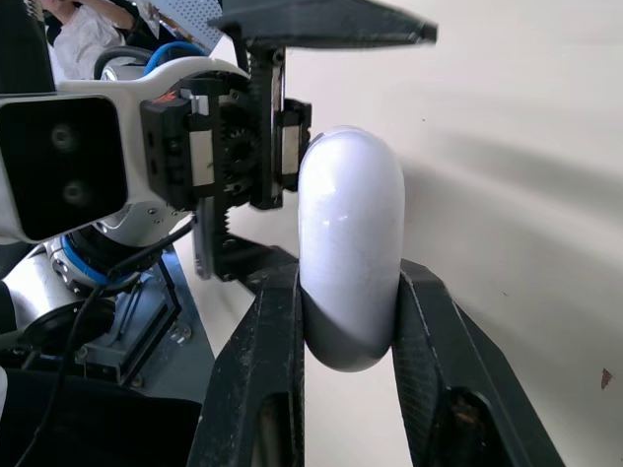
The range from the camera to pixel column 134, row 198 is 15.3 centimetres.
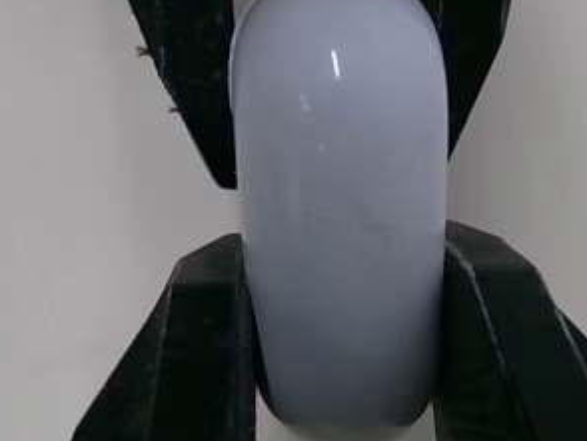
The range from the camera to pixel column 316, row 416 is 7.7 centimetres.
